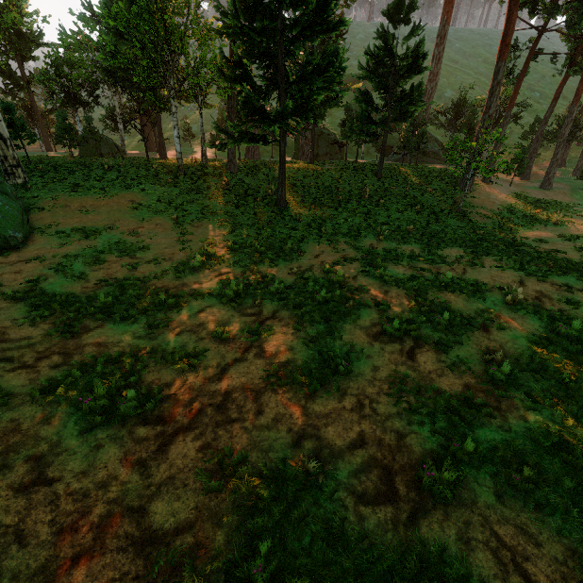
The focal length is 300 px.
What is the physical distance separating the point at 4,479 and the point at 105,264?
921cm

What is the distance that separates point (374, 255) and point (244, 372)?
9368mm

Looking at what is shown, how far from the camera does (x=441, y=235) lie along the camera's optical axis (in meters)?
17.9

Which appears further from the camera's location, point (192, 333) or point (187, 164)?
point (187, 164)

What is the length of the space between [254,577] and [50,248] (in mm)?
14729

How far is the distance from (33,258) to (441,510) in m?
15.7

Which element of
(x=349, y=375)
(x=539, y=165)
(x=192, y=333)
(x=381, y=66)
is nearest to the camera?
(x=349, y=375)

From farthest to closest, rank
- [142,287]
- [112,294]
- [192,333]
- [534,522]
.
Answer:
[142,287] → [112,294] → [192,333] → [534,522]

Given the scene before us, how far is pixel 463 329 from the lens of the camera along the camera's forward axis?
29.4ft

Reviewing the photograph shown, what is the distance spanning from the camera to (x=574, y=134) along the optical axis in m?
37.7

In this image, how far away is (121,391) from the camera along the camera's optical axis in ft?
21.3

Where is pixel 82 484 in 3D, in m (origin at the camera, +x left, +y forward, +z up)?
(3.30, 4.76, -3.05)

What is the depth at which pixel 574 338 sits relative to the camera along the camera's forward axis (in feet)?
28.1

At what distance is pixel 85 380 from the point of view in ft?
21.7

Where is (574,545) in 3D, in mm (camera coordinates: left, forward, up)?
(-3963, 4158, -3554)

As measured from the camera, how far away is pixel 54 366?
699 cm

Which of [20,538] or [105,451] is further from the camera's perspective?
[105,451]

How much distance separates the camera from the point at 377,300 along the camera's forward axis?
34.0 ft

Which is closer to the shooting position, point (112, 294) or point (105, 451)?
point (105, 451)

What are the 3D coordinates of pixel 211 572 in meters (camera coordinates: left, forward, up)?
(1.03, 3.90, -3.65)

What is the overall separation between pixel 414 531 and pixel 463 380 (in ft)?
12.6

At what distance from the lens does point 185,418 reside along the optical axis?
5.98 metres

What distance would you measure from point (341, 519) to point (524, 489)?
303cm
